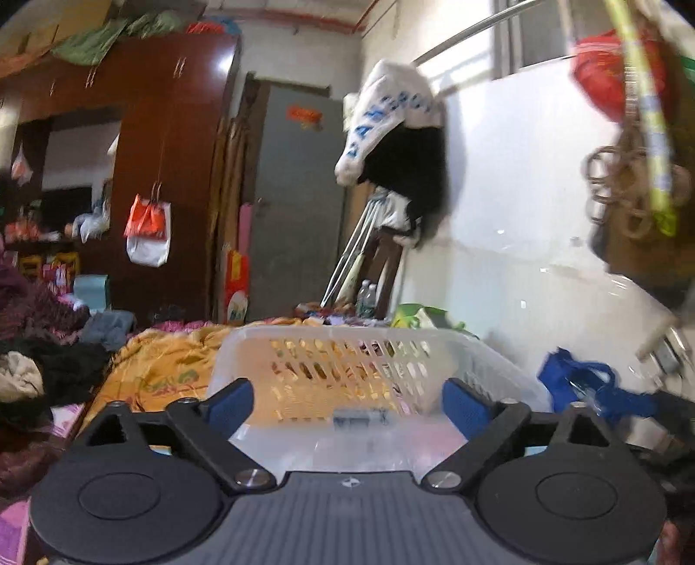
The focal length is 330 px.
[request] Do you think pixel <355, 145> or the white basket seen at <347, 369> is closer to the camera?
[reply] the white basket seen at <347, 369>
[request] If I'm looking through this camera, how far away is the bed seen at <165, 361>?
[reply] 0.945 meters
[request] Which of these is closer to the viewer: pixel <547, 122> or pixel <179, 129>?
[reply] pixel <547, 122>
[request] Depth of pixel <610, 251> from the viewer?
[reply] 0.431 meters
